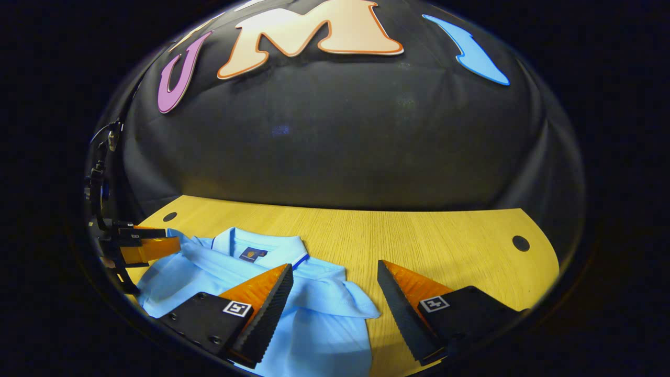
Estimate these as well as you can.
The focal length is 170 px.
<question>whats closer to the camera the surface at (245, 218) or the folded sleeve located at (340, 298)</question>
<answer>the folded sleeve located at (340, 298)</answer>
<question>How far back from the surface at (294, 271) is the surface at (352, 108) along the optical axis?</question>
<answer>4.3 centimeters</answer>
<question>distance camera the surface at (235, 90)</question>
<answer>22.7 centimeters</answer>
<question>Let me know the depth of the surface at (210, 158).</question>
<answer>31.0 centimeters</answer>
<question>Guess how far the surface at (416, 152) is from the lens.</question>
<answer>26.4 centimeters</answer>
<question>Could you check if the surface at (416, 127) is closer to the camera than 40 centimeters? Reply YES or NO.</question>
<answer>YES</answer>
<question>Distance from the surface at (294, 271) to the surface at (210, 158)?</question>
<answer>34.5 centimeters</answer>
